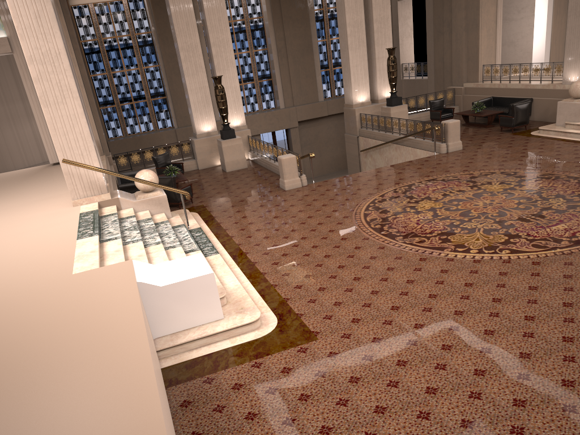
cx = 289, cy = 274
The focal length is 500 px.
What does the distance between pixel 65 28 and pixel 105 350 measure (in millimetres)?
12662

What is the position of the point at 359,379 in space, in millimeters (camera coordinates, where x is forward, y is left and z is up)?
(5208, -730, -1090)

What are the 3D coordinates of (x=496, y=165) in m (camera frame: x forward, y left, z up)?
(12.01, -4.97, 2.64)

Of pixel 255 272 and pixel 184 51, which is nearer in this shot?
pixel 255 272

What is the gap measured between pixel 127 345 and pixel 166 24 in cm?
2027

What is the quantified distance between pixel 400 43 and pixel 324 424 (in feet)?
73.1

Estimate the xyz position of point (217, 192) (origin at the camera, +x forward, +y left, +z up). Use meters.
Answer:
(13.41, 1.94, 2.20)

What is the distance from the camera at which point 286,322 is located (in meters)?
6.51

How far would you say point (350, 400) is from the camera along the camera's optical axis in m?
4.93

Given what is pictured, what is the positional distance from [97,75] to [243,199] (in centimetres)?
1323

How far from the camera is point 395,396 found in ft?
16.0

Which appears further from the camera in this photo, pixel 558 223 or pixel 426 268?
pixel 558 223

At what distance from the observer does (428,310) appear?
6.29m

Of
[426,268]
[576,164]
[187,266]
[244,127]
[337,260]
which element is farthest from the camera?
[244,127]

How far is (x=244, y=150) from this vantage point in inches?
669

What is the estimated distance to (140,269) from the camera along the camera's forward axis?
6394 millimetres

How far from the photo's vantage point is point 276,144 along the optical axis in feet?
80.7

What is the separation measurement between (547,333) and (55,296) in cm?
561

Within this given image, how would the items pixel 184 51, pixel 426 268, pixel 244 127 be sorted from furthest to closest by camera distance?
1. pixel 244 127
2. pixel 184 51
3. pixel 426 268

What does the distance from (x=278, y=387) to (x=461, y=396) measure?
183cm

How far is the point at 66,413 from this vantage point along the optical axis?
376 cm

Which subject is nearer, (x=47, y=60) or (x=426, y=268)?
(x=426, y=268)

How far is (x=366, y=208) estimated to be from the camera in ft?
34.2
